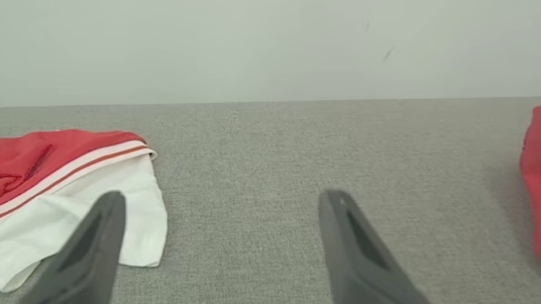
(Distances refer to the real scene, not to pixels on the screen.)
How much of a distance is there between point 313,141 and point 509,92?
0.46 meters

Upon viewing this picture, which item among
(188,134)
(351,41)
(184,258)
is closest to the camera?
(184,258)

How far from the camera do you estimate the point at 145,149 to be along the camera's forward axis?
344 mm

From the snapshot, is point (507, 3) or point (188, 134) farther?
point (507, 3)

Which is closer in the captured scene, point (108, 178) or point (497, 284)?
point (497, 284)

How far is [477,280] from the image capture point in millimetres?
260

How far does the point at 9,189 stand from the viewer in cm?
28.6

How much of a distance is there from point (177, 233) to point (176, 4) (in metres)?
0.40

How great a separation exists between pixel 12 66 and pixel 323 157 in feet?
1.47

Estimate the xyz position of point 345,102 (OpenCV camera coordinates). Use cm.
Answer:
(7.1, -4.7, 48.3)

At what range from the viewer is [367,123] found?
43.2 centimetres

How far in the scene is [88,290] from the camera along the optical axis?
0.08 m

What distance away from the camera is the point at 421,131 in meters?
0.42

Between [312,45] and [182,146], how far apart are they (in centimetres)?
32.6

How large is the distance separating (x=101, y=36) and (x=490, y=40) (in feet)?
1.68

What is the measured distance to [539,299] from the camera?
25.2 centimetres

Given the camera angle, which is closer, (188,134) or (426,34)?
(188,134)

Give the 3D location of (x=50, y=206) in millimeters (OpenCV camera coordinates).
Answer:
(-129, 32, 267)

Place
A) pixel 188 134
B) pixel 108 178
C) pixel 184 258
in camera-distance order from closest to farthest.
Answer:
1. pixel 184 258
2. pixel 108 178
3. pixel 188 134

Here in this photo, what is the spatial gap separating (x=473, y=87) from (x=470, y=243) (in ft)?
1.57

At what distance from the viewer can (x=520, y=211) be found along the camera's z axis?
0.32 metres

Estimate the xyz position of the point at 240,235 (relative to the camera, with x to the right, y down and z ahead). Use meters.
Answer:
(-0.018, 0.049, 0.277)

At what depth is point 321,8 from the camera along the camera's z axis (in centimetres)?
62.8
